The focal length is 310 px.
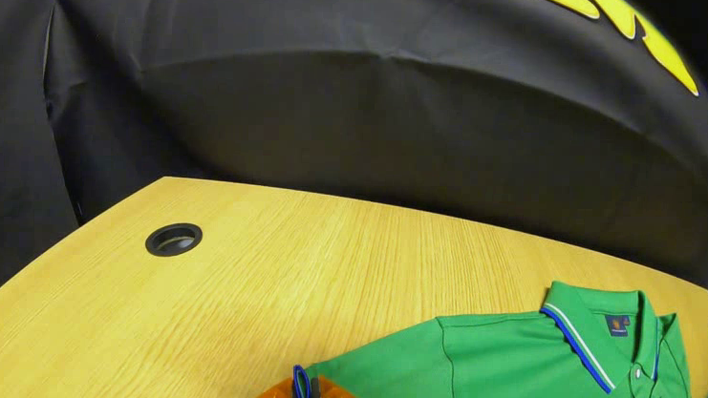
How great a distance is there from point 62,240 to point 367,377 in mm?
303

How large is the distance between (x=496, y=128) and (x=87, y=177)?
566 mm

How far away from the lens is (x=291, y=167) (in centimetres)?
33.0

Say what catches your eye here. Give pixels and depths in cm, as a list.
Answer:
- table [128, 331]: 12.3 cm

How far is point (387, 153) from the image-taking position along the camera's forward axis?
0.989ft

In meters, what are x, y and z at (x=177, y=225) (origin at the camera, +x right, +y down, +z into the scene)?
(-0.152, 0.021, 0.233)

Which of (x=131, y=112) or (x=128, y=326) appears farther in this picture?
(x=131, y=112)

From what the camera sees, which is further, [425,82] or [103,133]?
[103,133]

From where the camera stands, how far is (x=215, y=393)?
0.101m

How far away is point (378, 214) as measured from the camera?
283mm

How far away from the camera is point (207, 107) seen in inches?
12.15

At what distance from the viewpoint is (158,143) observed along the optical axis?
34.8cm

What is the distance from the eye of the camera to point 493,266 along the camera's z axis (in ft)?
0.728

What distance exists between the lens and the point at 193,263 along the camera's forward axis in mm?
190

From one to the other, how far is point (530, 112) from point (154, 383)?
36.4cm

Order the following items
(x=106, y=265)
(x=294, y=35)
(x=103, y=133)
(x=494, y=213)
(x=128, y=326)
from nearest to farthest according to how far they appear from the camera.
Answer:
(x=128, y=326), (x=106, y=265), (x=294, y=35), (x=494, y=213), (x=103, y=133)

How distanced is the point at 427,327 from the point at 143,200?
308mm

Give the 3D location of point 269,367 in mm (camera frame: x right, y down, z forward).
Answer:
(-39, 91, 121)
